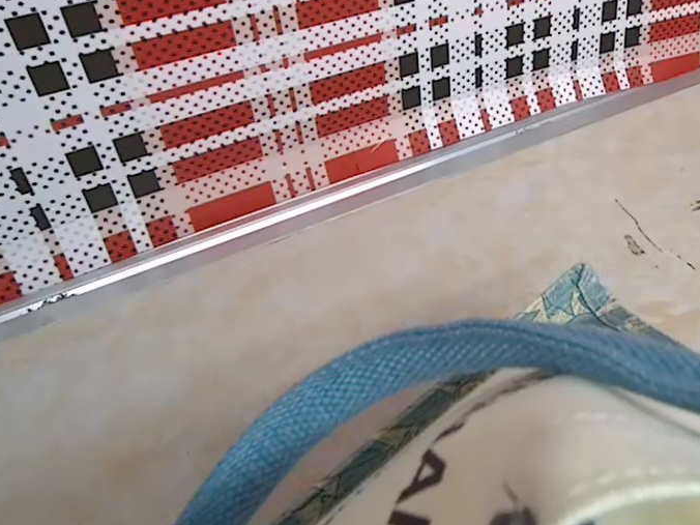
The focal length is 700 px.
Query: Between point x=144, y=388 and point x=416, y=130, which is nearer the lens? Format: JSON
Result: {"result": "point x=144, y=388"}
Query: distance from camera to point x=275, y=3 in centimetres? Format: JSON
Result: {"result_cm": 53.8}
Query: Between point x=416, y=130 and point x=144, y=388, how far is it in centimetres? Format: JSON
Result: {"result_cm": 30.0}
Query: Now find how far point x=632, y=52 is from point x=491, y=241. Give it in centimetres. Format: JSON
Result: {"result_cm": 29.5}
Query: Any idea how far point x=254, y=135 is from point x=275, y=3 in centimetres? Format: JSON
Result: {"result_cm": 10.9}
